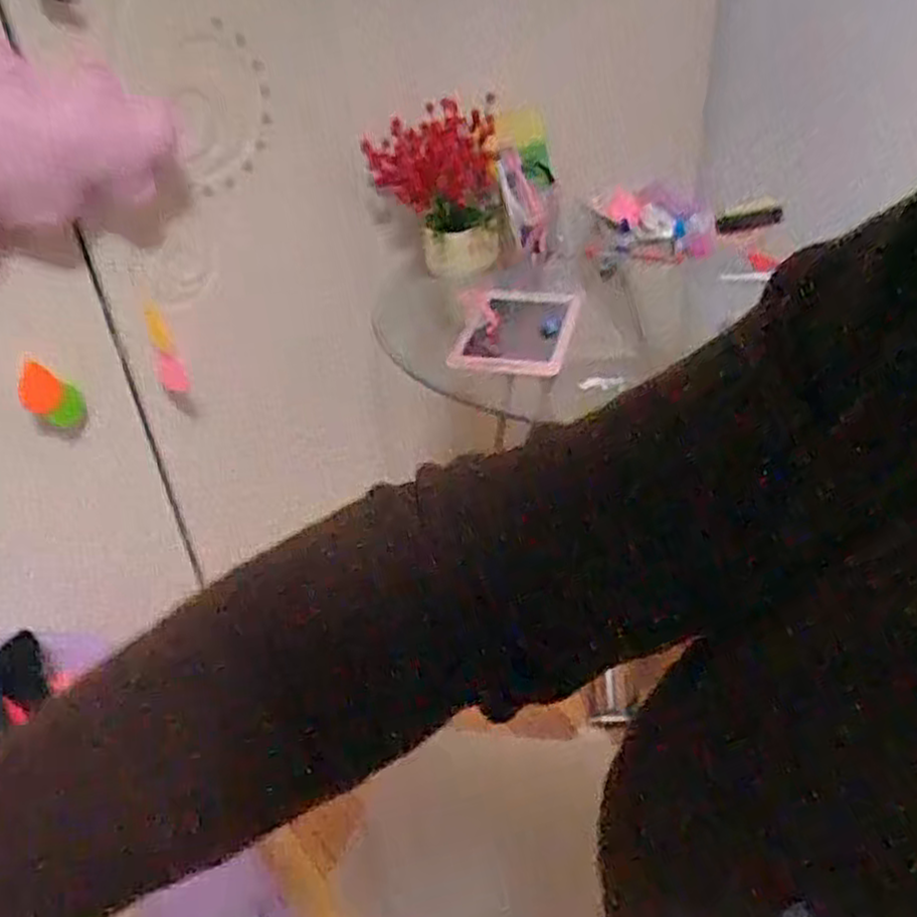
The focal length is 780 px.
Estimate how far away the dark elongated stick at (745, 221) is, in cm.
114.4
